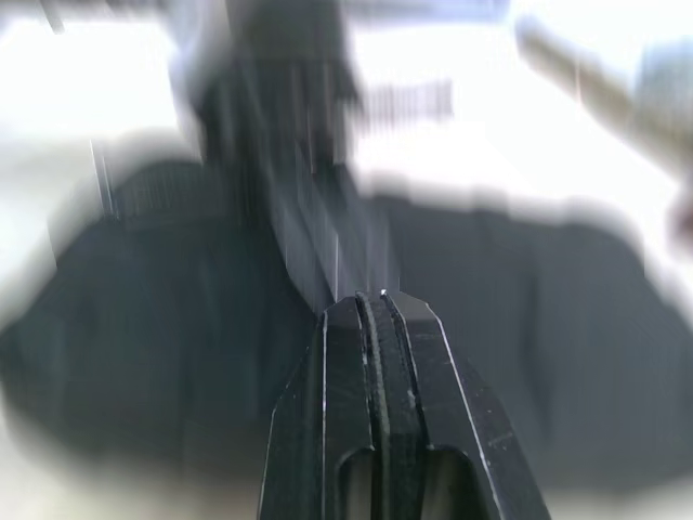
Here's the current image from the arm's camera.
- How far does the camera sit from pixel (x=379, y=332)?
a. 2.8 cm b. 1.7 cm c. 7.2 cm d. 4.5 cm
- c.
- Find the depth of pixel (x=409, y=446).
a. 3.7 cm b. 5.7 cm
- b.
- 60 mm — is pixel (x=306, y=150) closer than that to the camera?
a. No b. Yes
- a.
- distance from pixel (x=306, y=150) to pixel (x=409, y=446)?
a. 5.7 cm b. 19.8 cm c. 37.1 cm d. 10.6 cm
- d.
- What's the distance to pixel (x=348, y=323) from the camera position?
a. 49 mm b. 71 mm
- b.
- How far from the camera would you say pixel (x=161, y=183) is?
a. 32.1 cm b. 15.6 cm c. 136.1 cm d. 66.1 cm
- b.
